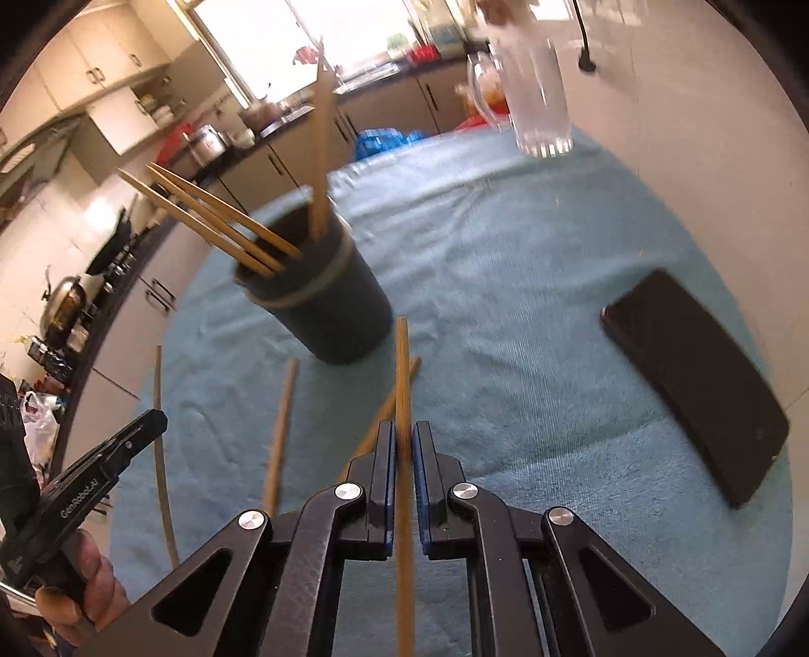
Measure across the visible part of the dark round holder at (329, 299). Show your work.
Actual size ≈ 6.7 cm
Edge pixels: (283, 323), (357, 249)
Size in pixels = √((357 − 283)² + (323 − 249)²) = 105 px
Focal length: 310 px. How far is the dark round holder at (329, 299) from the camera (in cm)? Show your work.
Distance from the camera = focal length × actual size ÷ size in pixels = 310 × 6.7 ÷ 105 = 19.8 cm
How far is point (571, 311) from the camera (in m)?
0.19
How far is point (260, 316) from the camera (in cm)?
31.9
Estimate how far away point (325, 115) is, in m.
0.14
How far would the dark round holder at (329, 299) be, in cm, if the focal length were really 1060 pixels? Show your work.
Distance from the camera = focal length × actual size ÷ size in pixels = 1060 × 6.7 ÷ 105 = 67.6 cm
